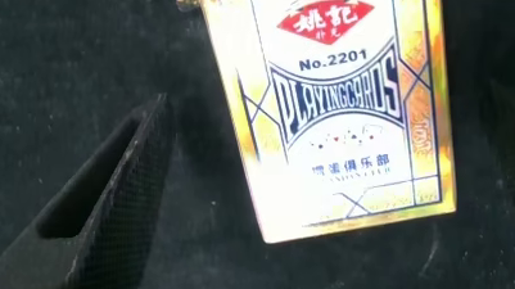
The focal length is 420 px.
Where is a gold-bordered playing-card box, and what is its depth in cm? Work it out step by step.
Location: (328, 61)
Edges: (222, 79), (443, 39)
Span in the image = √((443 − 222)² + (79 − 39)²) = 225 px
Real span ≈ 6.0 cm
Distance from the camera = focal length × real span / span in the image = 420 × 6.0 / 225 = 11.2 cm
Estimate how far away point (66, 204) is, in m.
0.08
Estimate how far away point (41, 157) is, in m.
0.14
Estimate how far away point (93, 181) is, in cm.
8.7
